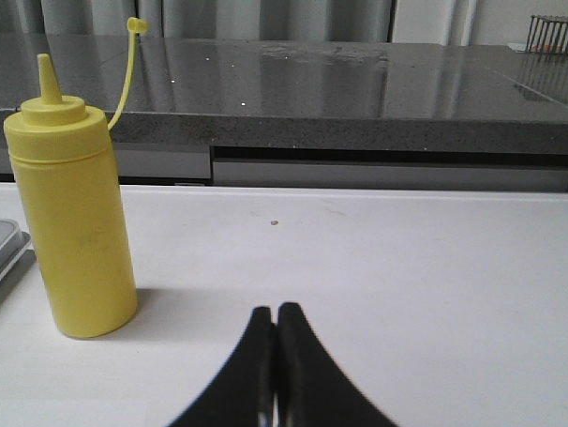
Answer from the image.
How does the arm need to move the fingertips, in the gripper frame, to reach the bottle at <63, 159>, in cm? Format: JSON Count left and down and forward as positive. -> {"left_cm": 13.5, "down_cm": -0.2, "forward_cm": 18.0}
